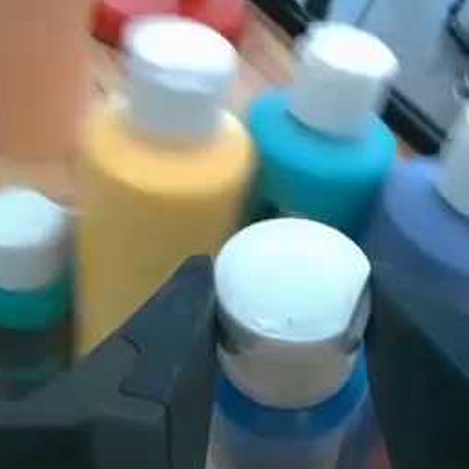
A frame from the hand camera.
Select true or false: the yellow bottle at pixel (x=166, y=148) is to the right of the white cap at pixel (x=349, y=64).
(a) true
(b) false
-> (b)
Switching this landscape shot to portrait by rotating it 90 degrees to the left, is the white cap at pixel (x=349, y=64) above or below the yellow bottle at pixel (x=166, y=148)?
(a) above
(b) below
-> (a)
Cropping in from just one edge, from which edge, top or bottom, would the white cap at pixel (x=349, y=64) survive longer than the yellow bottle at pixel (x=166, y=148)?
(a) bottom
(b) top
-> (a)
